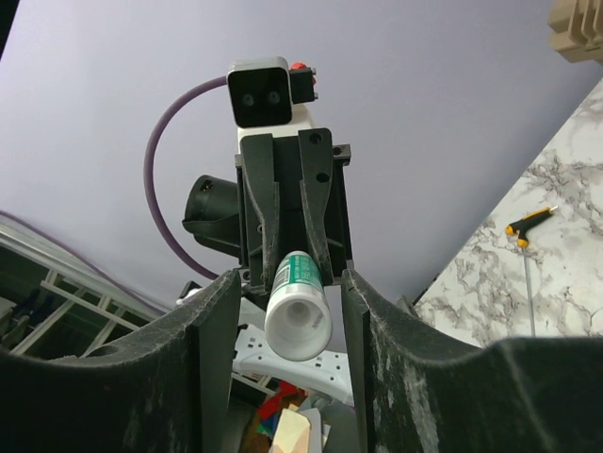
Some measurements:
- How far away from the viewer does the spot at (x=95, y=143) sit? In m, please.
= 0.706
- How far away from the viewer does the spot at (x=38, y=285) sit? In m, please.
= 2.588
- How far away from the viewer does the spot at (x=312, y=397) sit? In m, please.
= 0.966
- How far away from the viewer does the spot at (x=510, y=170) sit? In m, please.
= 0.730
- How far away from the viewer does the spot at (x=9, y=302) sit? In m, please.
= 2.525
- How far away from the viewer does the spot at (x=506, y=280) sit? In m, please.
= 0.592
